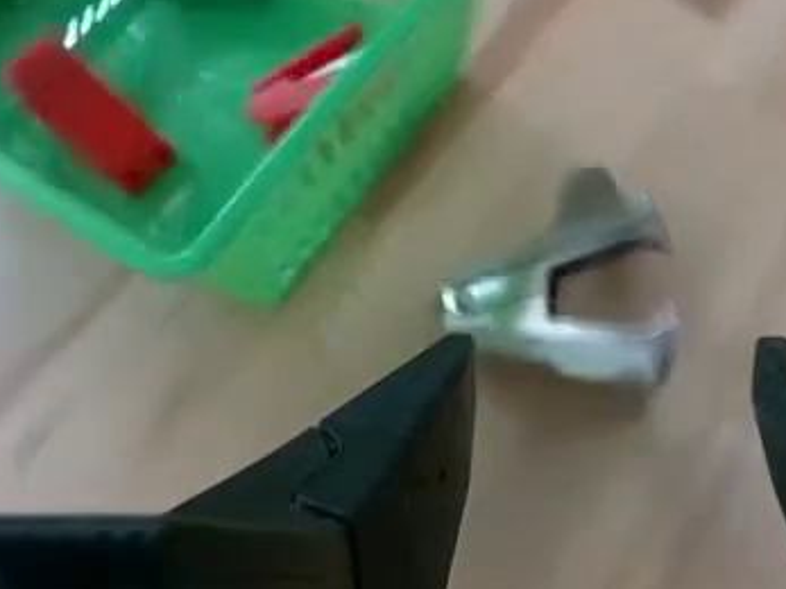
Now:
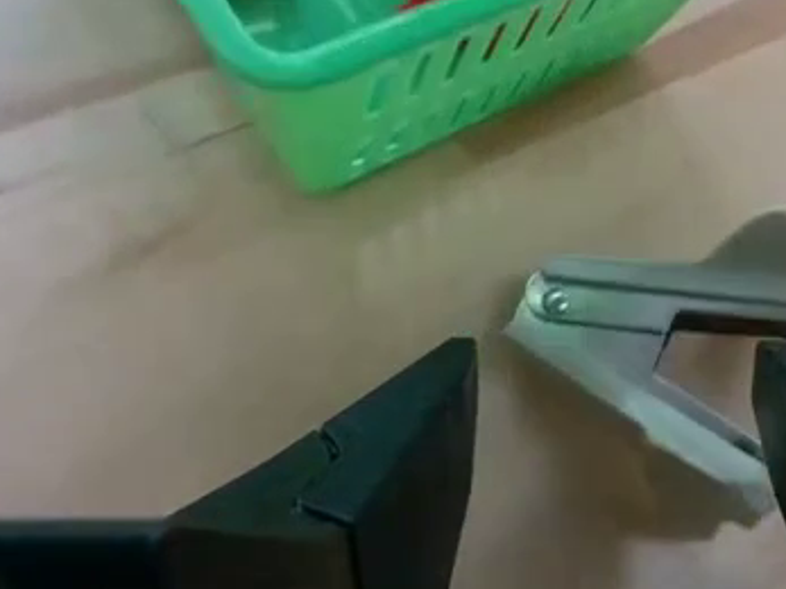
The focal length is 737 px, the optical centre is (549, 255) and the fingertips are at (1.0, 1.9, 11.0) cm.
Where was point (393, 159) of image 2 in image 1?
[313, 255]
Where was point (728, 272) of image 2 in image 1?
[577, 223]
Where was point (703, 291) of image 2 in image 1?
[565, 245]
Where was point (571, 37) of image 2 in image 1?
[396, 103]
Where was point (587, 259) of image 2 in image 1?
[481, 256]
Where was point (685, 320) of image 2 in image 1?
[561, 272]
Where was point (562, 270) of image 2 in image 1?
[463, 276]
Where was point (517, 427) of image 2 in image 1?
[484, 401]
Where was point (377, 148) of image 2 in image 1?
[293, 257]
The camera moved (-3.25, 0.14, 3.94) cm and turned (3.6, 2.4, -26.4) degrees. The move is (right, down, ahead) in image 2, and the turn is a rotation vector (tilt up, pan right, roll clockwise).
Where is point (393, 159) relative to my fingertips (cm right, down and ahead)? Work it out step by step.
Match in image 1: (313, 255)
Lens distortion: small
With the camera's turn undone = (313, 255) rotated by (-3.6, -2.4, 26.4) degrees = (295, 187)
Shift in x = 295 − 393 = -98 px
Pixels from centre = 295 − 549 = -254 px
Depth = (focal length × move right − pixels from centre × move ahead) / shift = (737 × (-3.25) − (-254) × 3.94) / (-98) = (-2395.25 − (-1000.76)) / (-98) = -1394.49 / (-98) = 14.2 cm
Right of the camera = (x − centre x) × depth / focal length = (393 − 549) × 14.2 / 737 = -3.0 cm
Down from the camera = (y − centre y) × depth / focal length = (159 − 255) × 14.2 / 737 = -1.8 cm
From the fingertips = (right, down, depth) − fingertips = (-3.0, -1.8, 14.2) − (1.0, 1.9, 11.0) = (-4.0, -3.7, 3.2) cm
Between the fingers? no
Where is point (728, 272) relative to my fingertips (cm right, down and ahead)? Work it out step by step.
Match in image 1: (577, 223)
Lens distortion: small
With the camera's turn undone = (577, 223) rotated by (-3.6, -2.4, 26.4) degrees = (548, 277)
Shift in x = 548 − 728 = -180 px
Pixels from centre = 548 − 549 = -1 px
Depth = (focal length × move right − pixels from centre × move ahead) / shift = (737 × (-3.25) − (-1) × 3.94) / (-180) = (-2395.25 − (-3.94)) / (-180) = -2391.31 / (-180) = 13.3 cm
Right of the camera = (x − centre x) × depth / focal length = (728 − 549) × 13.3 / 737 = 3.2 cm
Down from the camera = (y − centre y) × depth / focal length = (272 − 255) × 13.3 / 737 = 0.3 cm
From the fingertips = (right, down, depth) − fingertips = (3.2, 0.3, 13.3) − (1.0, 1.9, 11.0) = (2.2, -1.6, 2.3) cm
Between the fingers? no
